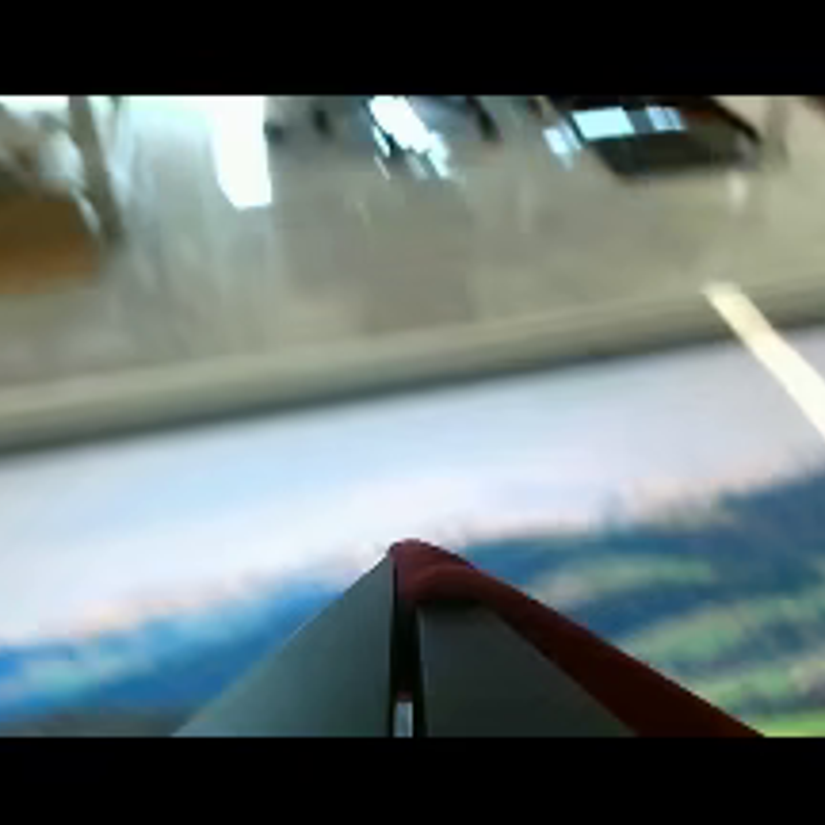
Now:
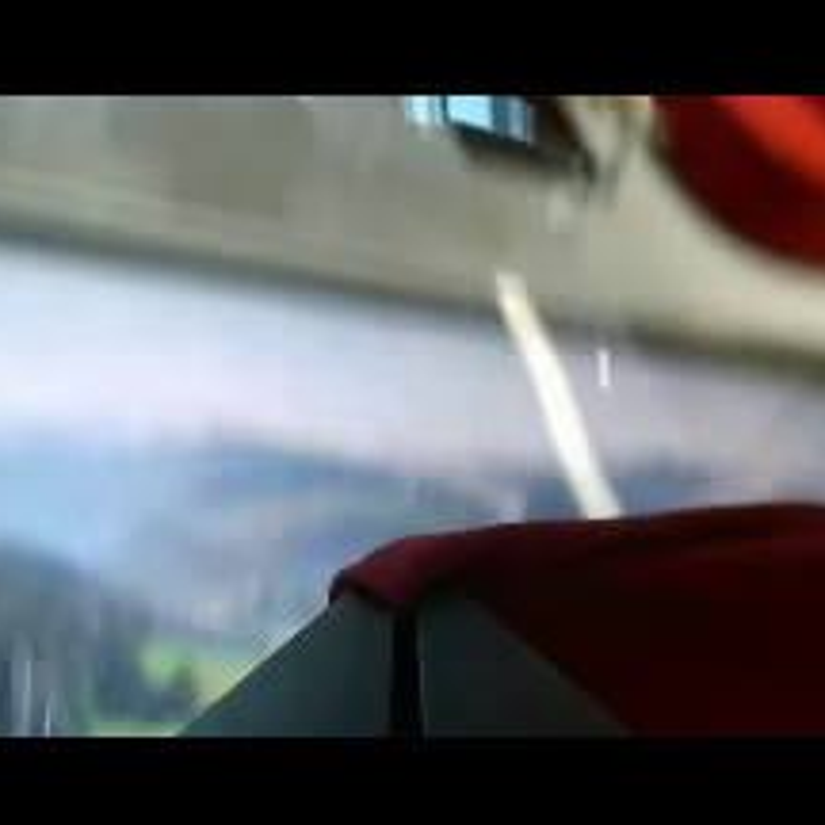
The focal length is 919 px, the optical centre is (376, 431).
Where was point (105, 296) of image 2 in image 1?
[287, 460]
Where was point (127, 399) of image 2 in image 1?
[329, 548]
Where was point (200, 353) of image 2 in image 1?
[384, 484]
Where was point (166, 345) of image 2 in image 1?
[351, 487]
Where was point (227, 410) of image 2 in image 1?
[422, 530]
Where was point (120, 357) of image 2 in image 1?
[313, 512]
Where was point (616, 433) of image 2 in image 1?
out of view
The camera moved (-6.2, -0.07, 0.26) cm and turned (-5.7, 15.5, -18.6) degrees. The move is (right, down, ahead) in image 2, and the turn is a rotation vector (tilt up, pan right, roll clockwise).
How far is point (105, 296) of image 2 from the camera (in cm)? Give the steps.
Match in image 1: (287, 460)
Lens distortion: small
With the camera's turn undone = (287, 460) rotated by (5.7, -15.5, 18.6) degrees = (37, 294)
Disparity in x = 37 - 105 = -68 px
Pixels from centre = 37 - 376 = -339 px
Depth = (focal length * move right - pixels from centre * move ahead) / disparity = (919 * (-6.2) - (-339) * 0.26) / (-68) = (-5697.8 - (-88.14)) / (-68) = -5609.66 / (-68) = 82.5 cm
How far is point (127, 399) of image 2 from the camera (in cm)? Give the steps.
Match in image 1: (329, 548)
Lens distortion: small
With the camera's turn undone = (329, 548) rotated by (5.7, -15.5, 18.6) degrees = (53, 397)
Disparity in x = 53 - 127 = -74 px
Pixels from centre = 53 - 376 = -323 px
Depth = (focal length * move right - pixels from centre * move ahead) / disparity = (919 * (-6.2) - (-323) * 0.26) / (-74) = (-5697.8 - (-83.98)) / (-74) = -5613.82 / (-74) = 75.9 cm
